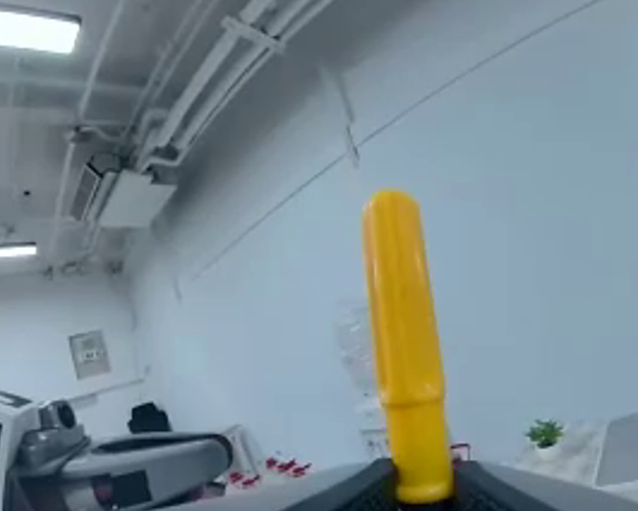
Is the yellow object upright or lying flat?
The yellow object is held nearly upright.
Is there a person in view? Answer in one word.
No
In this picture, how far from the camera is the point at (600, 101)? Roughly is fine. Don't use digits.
Ninety-nine centimetres
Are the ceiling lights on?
Yes, the ceiling lights are glowing white.
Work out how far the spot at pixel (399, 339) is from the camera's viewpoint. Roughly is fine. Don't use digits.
Ten centimetres
